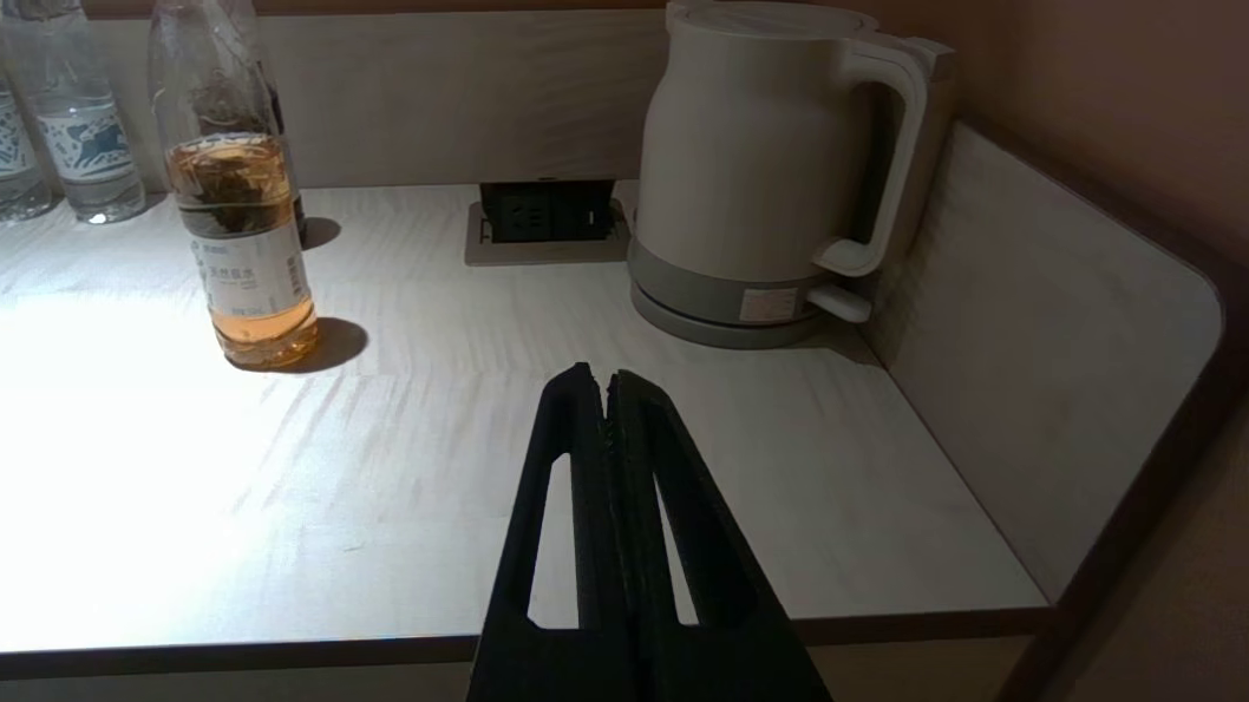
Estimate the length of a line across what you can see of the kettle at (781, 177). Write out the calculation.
True size ≈ 17.0 cm
Endpoints: (642, 151), (922, 205)
Apparent size = sqrt((922 - 642)^2 + (205 - 151)^2) = 285 px
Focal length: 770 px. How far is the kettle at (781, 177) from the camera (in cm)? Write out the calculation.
Depth = focal length * true size / apparent size = 770 * 17.0 / 285 = 45.9 cm
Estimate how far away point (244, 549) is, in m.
0.364
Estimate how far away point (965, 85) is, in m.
0.411
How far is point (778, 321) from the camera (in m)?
0.488
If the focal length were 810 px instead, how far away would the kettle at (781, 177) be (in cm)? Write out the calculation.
Depth = focal length * true size / apparent size = 810 * 17.0 / 285 = 48.3 cm
